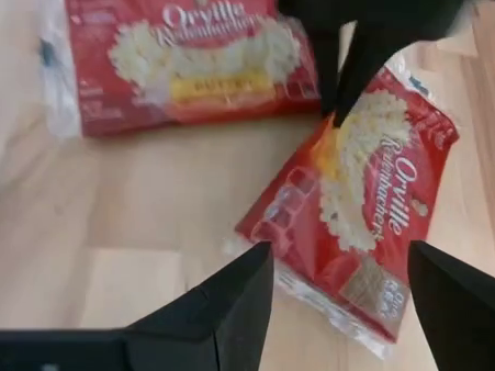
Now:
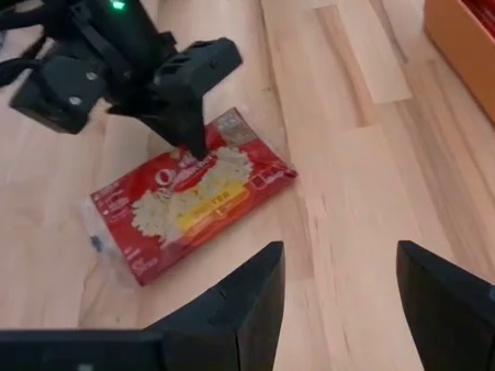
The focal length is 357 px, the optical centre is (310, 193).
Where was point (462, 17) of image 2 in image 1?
out of view
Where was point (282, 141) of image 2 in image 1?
hidden
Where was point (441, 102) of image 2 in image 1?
out of view
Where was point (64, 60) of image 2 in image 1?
moved
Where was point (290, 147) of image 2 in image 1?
hidden
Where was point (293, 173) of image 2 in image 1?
hidden
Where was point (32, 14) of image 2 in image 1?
moved
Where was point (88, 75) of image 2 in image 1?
moved
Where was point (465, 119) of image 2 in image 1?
out of view
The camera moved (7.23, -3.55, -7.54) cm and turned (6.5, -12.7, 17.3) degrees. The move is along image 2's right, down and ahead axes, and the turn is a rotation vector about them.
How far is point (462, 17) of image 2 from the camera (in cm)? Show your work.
Match in image 1: out of view, so can't triangulate
Depth: about 31.9 cm
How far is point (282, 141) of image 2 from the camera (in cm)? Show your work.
Match in image 1: hidden, so can't triangulate
Depth: about 34.7 cm
